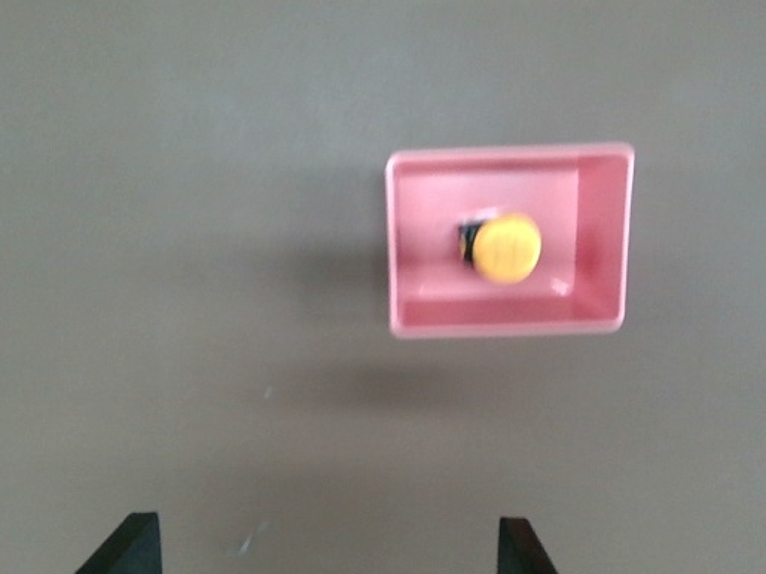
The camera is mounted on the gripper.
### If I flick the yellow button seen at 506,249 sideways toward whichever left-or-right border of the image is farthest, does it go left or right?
left

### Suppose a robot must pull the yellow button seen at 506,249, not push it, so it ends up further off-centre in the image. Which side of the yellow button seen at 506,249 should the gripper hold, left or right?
right

